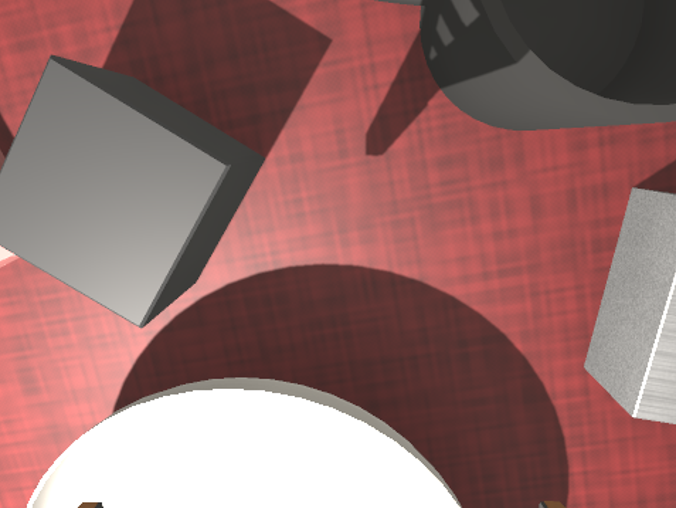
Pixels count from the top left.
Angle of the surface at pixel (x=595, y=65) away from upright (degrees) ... 90
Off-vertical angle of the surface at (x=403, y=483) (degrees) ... 47
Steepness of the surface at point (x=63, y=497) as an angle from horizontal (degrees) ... 65
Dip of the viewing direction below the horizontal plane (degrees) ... 78
